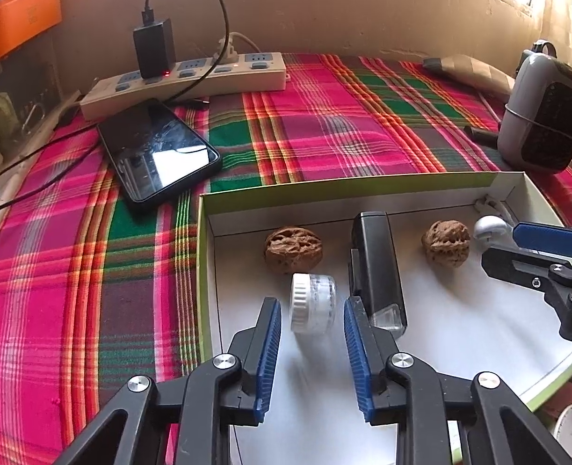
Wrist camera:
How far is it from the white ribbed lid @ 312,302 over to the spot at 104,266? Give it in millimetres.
133 millimetres
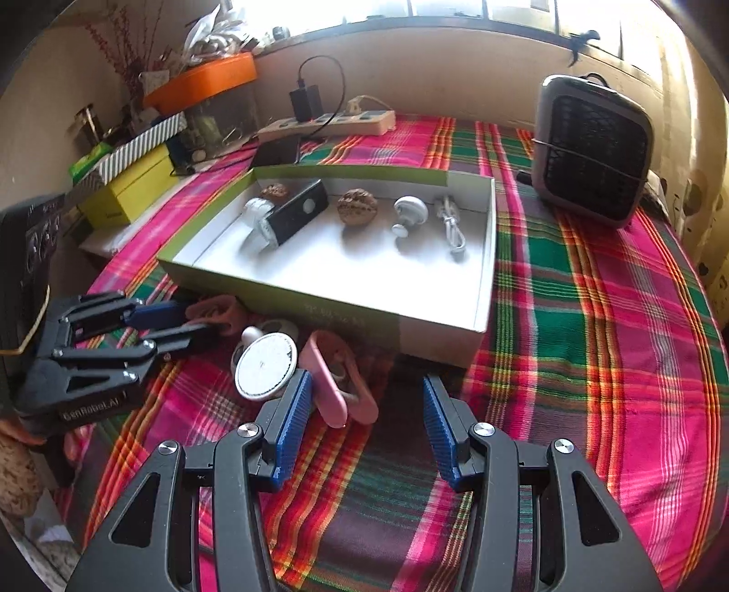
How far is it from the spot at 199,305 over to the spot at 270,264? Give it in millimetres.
64 millimetres
